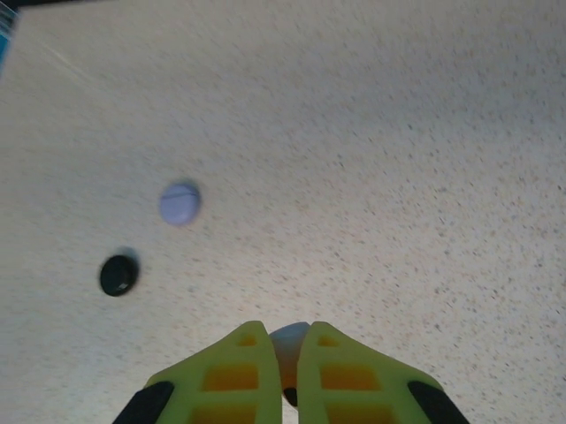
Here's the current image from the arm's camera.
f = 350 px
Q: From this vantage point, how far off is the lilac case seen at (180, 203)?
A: 39.4 cm.
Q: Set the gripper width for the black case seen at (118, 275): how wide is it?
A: 4.5 cm.
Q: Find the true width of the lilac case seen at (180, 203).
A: 4.9 cm.
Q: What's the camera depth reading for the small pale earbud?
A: 8.3 cm.
